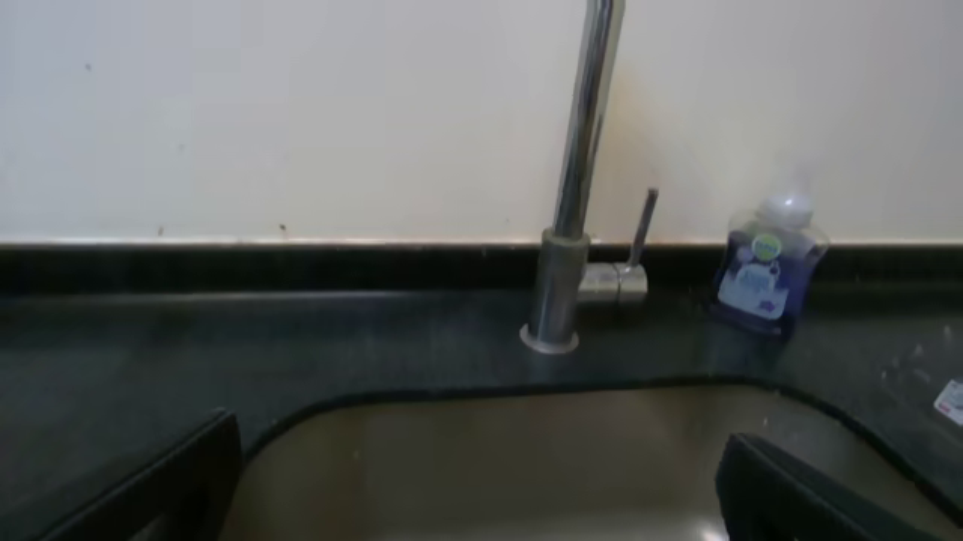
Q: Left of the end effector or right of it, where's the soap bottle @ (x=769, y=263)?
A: Right
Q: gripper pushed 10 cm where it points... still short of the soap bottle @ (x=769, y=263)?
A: Yep
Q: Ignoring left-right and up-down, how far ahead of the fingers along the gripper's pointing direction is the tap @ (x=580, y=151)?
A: Around 24.6 cm
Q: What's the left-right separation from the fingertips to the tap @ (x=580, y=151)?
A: Right by 4.7 cm
